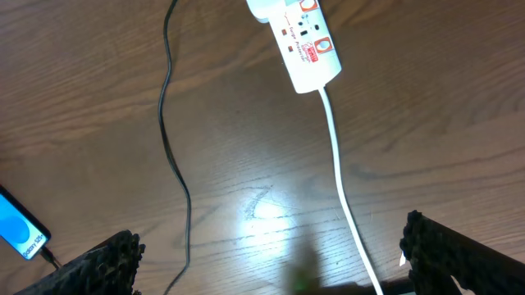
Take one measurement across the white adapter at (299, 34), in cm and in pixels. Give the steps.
True size ~ 6.4 cm
Endpoints: (279, 47), (324, 21)
Apparent size = sqrt((324 - 279)**2 + (47 - 21)**2) = 52 px
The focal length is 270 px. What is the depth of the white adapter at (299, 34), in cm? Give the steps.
Distance = focal length * true size / apparent size = 270 * 6.4 / 52 = 33.2 cm
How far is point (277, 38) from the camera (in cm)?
33.8
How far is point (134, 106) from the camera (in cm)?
41.0
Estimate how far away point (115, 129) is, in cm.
42.2
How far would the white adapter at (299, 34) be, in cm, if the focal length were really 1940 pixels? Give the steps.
Distance = focal length * true size / apparent size = 1940 * 6.4 / 52 = 238.8 cm
